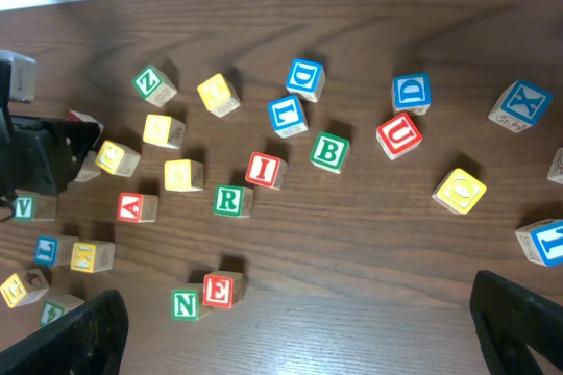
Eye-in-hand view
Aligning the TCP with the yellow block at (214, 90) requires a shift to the left.
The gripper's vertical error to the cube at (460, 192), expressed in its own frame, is 53mm down.
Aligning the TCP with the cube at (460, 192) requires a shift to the right.
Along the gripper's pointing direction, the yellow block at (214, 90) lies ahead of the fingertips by 288mm.
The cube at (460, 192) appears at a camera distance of 288mm.
